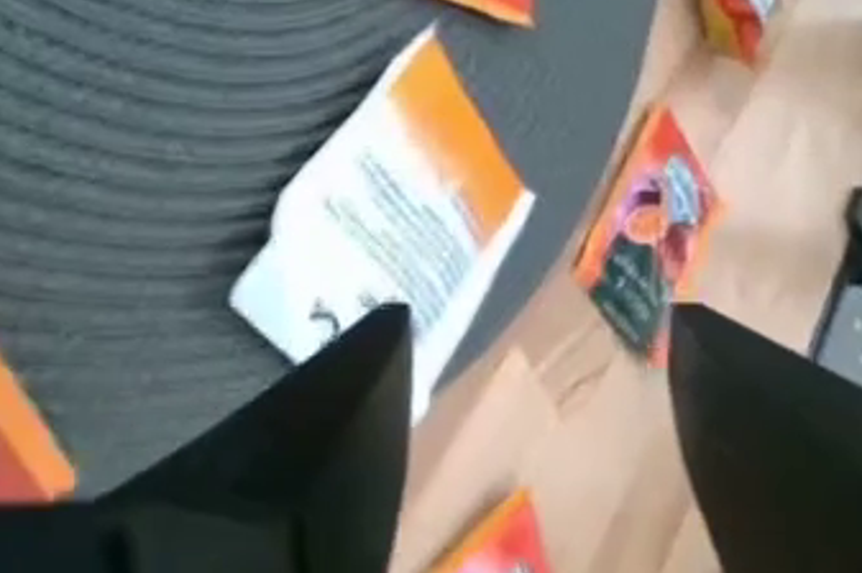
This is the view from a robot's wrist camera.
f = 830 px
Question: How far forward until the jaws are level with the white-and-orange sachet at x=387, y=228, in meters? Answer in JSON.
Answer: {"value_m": 0.078}

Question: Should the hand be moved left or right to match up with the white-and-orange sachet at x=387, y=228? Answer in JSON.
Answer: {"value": "left"}

